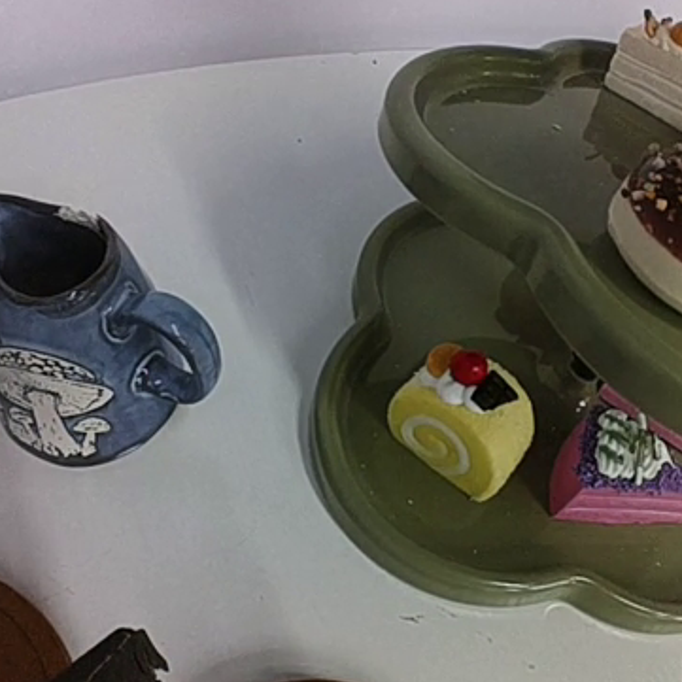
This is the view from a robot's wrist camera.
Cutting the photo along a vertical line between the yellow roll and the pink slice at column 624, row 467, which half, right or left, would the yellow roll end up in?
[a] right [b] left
b
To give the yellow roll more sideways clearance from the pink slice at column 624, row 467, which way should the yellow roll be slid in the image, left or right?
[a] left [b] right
a
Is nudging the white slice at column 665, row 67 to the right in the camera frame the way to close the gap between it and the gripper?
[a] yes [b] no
b
